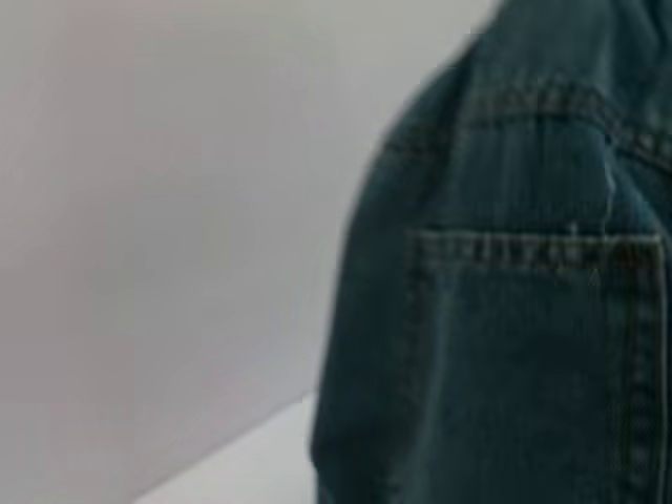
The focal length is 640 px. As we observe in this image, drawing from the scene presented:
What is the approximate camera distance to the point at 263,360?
48.2 cm

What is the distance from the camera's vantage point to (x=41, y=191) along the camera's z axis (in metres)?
0.343

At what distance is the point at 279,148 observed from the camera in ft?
1.524

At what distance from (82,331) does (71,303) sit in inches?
0.70

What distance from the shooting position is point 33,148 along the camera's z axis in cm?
33.7

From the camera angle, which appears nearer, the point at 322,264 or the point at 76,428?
the point at 76,428

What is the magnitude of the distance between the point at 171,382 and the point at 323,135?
0.706ft

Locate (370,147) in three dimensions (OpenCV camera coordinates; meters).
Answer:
(0.035, -0.091, 0.540)

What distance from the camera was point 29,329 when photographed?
0.348 metres

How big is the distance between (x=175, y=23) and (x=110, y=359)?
8.06 inches

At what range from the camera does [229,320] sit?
0.454m

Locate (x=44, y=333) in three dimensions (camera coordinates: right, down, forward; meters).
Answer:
(-0.156, 0.043, 0.355)

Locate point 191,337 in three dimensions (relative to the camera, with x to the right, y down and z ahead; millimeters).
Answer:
(-92, 56, 430)

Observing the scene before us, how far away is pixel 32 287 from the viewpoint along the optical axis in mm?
346

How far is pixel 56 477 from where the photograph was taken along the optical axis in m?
0.369

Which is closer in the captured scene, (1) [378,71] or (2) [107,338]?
(2) [107,338]

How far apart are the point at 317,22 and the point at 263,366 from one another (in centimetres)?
25.7

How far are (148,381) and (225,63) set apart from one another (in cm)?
21.0

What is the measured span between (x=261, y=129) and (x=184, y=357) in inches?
6.51

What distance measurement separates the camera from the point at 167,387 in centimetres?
42.0
